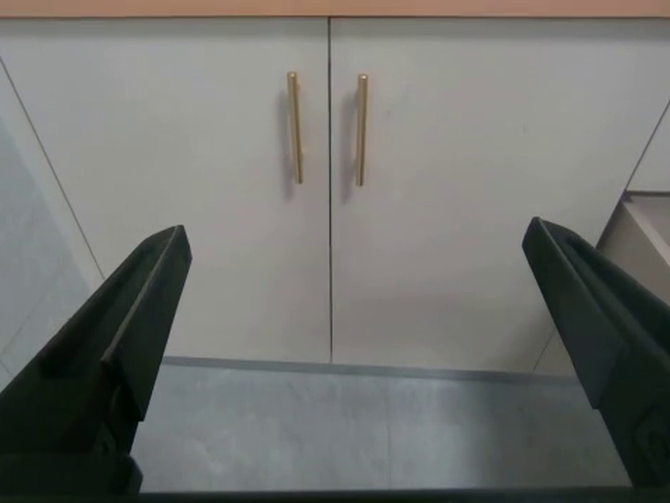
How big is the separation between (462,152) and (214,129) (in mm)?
321

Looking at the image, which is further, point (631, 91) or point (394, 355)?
point (394, 355)

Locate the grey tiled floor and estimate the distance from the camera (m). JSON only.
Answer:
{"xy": [342, 419], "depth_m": 0.945}

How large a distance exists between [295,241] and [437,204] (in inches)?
8.70

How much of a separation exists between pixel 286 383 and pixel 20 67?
2.468ft

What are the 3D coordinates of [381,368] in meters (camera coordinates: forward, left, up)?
(1.005, -0.104, -0.261)

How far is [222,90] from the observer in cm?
54.5

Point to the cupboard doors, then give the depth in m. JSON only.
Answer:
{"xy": [229, 208], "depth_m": 0.667}

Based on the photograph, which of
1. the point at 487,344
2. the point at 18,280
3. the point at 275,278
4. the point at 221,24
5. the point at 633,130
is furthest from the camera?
the point at 487,344

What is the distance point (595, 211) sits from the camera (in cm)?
63.7

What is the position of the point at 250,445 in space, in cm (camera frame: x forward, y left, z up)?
(90.6, 17.2, -39.4)

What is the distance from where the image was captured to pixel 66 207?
67.8 centimetres

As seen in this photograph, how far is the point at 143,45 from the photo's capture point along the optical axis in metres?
0.514

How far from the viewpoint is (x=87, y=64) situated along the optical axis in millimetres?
532

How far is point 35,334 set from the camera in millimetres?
664

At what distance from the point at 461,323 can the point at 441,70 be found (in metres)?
0.460

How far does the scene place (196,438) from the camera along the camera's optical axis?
0.914 m

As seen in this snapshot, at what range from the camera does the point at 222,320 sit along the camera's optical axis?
844 millimetres

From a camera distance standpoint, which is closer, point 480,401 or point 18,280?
point 18,280
